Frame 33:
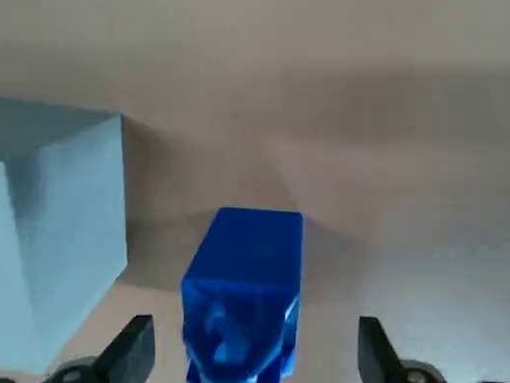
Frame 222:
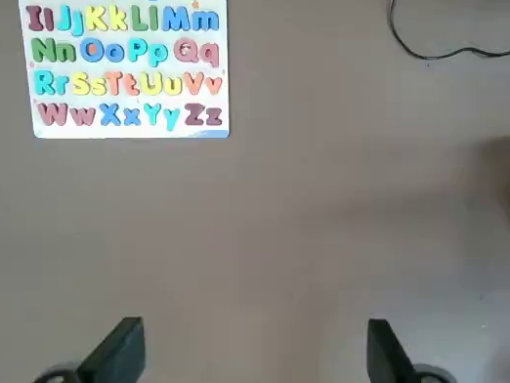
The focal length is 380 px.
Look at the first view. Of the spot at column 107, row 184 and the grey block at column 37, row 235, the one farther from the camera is the spot at column 107, row 184.
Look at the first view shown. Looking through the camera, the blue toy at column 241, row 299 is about 5.3 inches away.
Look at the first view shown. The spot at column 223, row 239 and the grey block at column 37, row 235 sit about 2.8 inches from each other.
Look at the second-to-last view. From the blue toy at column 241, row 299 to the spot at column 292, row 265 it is 1.0 inches.
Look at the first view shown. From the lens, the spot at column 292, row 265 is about 5.9 inches away.
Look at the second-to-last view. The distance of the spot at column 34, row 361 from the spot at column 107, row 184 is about 3.1 inches.
